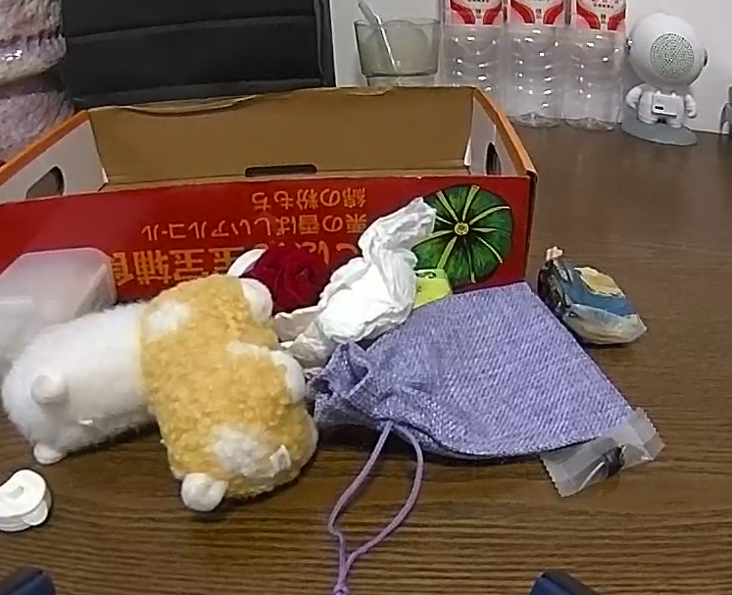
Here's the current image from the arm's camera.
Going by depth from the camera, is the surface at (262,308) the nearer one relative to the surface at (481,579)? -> nope
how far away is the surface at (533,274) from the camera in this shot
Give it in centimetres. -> 43.8
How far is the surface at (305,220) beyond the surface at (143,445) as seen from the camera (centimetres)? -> 8.6
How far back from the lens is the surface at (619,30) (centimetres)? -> 67.8
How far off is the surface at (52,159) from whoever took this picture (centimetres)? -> 51.2
